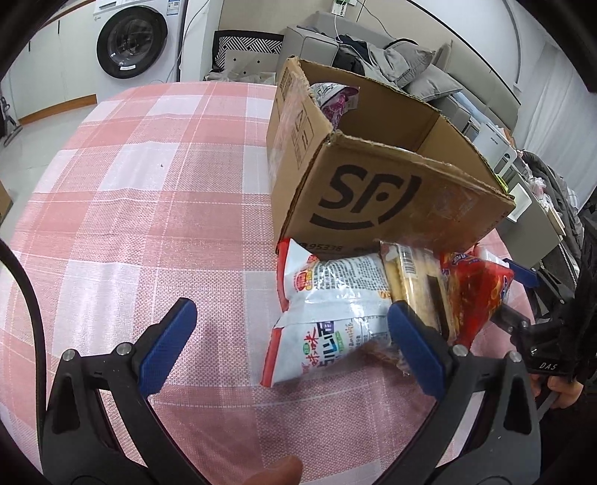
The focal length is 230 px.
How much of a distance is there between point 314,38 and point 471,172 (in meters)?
1.293

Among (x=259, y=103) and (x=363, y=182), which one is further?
(x=259, y=103)

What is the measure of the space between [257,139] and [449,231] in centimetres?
27.8

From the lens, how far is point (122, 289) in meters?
0.148

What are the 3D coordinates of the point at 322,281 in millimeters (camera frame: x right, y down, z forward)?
(19, 30, 145)

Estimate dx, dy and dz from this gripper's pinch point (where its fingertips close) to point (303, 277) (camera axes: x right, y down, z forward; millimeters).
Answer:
(6, -7, 18)

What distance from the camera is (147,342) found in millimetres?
67

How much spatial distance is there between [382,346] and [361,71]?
1571 millimetres

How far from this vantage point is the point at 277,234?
194mm

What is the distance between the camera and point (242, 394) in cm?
13.1

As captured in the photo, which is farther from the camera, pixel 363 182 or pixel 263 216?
pixel 263 216

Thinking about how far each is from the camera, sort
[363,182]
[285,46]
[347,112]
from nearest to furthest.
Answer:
[363,182] < [347,112] < [285,46]

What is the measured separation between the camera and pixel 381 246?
177 millimetres

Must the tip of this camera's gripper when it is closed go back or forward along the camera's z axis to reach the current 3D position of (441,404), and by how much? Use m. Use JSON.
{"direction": "back", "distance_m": 0.090}

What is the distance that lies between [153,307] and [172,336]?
0.091 m

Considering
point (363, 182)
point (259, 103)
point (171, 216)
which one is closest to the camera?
point (363, 182)

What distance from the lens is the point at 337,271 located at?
0.150 metres

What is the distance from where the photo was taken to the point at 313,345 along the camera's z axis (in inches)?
4.90

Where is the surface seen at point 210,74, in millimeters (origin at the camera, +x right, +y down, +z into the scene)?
(-792, -1525, 1677)

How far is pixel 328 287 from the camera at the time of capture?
14.2 cm

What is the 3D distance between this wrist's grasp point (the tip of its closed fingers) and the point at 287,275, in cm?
2.7

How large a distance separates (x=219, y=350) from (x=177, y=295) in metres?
0.055

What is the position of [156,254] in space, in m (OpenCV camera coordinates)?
(-0.121, 0.017, 0.176)

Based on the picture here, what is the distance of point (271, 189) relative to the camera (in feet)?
0.797

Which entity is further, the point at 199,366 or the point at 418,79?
the point at 418,79

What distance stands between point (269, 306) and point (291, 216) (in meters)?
0.075

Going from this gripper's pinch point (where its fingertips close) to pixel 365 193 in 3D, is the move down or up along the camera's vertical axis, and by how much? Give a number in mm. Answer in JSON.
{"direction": "up", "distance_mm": 61}
